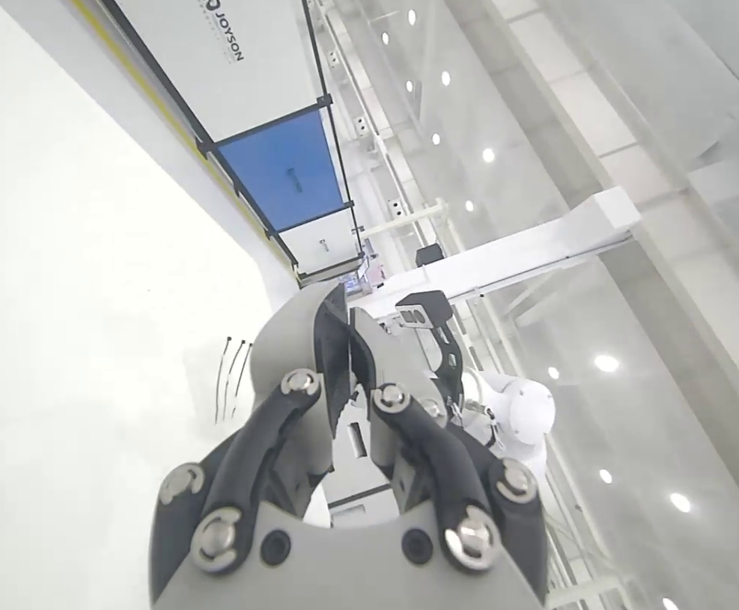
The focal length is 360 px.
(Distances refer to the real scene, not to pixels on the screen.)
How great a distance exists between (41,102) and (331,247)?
3793 millimetres

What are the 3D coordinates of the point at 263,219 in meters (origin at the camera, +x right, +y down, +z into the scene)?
(-1.004, -0.803, 3.147)

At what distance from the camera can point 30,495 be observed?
166mm

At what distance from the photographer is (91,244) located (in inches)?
10.83

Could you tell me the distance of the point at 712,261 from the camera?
99.12 inches

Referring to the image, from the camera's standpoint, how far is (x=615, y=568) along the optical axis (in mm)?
4139

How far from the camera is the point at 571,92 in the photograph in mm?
3049

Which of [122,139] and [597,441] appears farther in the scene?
[597,441]

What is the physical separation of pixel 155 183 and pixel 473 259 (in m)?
2.899

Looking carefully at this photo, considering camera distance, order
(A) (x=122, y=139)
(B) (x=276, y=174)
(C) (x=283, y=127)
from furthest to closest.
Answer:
(B) (x=276, y=174) → (C) (x=283, y=127) → (A) (x=122, y=139)

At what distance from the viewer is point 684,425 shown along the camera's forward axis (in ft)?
9.828

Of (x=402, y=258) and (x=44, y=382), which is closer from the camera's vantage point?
(x=44, y=382)

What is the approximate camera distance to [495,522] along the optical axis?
6.9cm

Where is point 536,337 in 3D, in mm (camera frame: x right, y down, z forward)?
(2209, 437, 4679)

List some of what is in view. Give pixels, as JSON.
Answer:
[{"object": "zip ties", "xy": [228, 376]}]

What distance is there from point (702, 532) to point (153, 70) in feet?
17.435

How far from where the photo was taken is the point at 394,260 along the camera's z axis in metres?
5.520

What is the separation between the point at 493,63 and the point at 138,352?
4.651 metres
